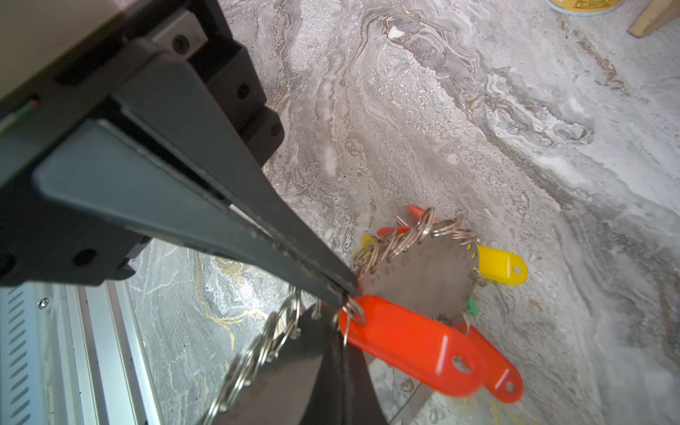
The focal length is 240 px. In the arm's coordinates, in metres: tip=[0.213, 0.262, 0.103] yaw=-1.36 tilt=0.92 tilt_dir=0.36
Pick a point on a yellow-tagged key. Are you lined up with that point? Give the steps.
Yellow-tagged key: pixel (511, 270)
Going straight down, the gripper lands at: (363, 335)
Offset right in the picture: about 0.096 m
Offset up in the picture: about 0.035 m
Picture right, in the arm's axes = (cos(yaw), sin(yaw)) = (cos(-1.36), sin(-1.36)) = (0.209, -0.978)
Picture up, in the arm's axes = (-sin(yaw), cos(yaw)) = (0.978, 0.209)
Move = offset right * picture right + offset up * picture up = 0.096 * (0.209, -0.978) + 0.035 * (0.978, 0.209) = (0.054, -0.087) m
Goal = tip + move = (0.213, 0.262) + (0.054, -0.087) = (0.267, 0.175) m
Length of the move = sqrt(0.054^2 + (-0.087)^2) = 0.102 m
Lined up (within 0.02 m)? 0.102 >= 0.02, so no
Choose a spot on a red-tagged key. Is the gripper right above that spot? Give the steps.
Red-tagged key: pixel (416, 344)
Going straight down, the gripper lands at: (363, 335)
Offset right in the picture: about 0.028 m
Offset up in the picture: about 0.000 m
Picture right, in the arm's axes = (cos(yaw), sin(yaw)) = (cos(-1.36), sin(-1.36)) = (0.209, -0.978)
Picture up, in the arm's axes = (-sin(yaw), cos(yaw)) = (0.978, 0.209)
Move = offset right * picture right + offset up * picture up = 0.028 * (0.209, -0.978) + 0.000 * (0.978, 0.209) = (0.006, -0.027) m
Goal = tip + move = (0.213, 0.262) + (0.006, -0.027) = (0.219, 0.235) m
Length of the move = sqrt(0.006^2 + (-0.027)^2) = 0.028 m
Lined up (within 0.02 m)? 0.028 >= 0.02, so no
